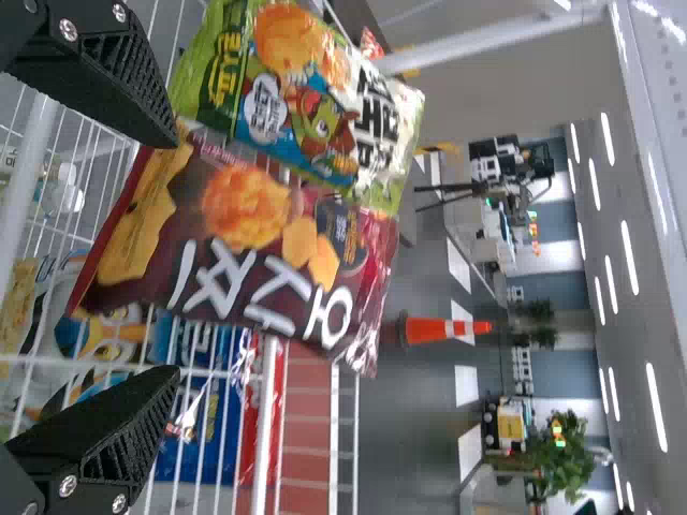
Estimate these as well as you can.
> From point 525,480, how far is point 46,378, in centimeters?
643.0 centimeters
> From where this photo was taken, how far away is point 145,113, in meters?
0.133 meters
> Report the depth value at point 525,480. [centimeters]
552.2 centimeters
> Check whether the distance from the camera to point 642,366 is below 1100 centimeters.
yes
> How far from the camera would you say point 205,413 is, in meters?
0.389 meters
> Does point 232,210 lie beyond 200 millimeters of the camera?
yes
